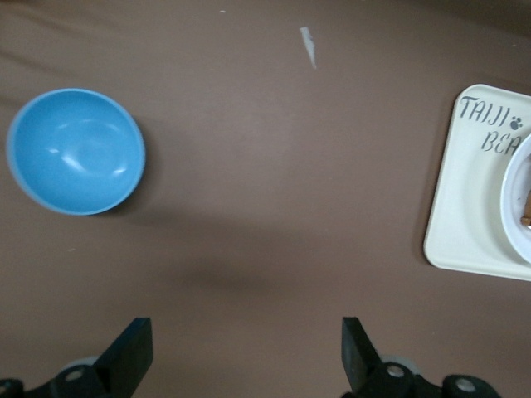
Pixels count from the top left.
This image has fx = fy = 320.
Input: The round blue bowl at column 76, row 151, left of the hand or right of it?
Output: left
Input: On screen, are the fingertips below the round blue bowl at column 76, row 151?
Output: yes
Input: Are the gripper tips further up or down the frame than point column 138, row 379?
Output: up
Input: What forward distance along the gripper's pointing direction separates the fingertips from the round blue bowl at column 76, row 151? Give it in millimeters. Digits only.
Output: 221
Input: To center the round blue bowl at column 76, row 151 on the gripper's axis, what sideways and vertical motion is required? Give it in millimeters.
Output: 215 to the left, then 104 up
